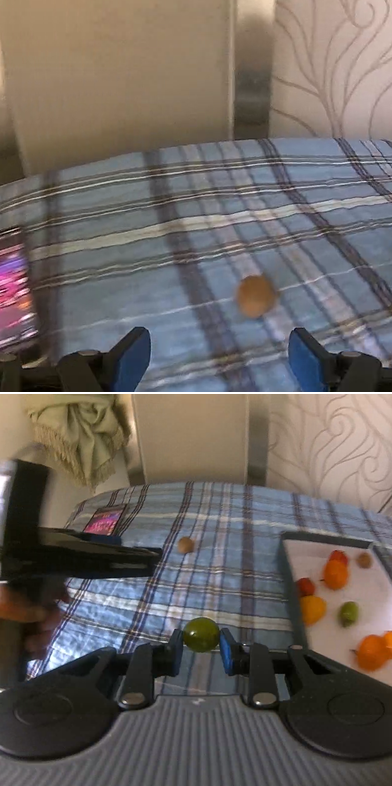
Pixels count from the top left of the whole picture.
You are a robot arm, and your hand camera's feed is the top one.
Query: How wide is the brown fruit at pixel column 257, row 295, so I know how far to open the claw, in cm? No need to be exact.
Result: roughly 3 cm
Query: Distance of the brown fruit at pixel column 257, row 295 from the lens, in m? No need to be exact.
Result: 0.23 m, roughly.
